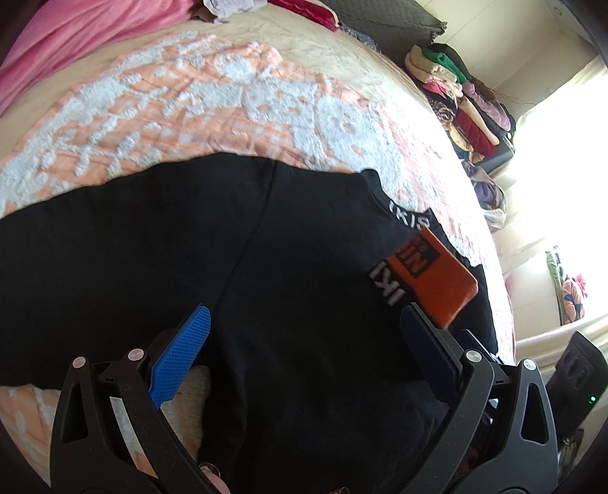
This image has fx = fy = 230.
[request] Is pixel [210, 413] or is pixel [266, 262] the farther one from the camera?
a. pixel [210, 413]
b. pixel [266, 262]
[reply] b.
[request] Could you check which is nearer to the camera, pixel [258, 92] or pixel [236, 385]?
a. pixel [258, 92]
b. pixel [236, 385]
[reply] b.
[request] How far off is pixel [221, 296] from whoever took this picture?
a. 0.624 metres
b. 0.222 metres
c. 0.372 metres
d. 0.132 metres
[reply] d.
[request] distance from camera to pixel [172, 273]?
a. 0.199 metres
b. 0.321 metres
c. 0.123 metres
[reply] c.
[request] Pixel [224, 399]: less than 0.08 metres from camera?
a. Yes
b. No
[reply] b.
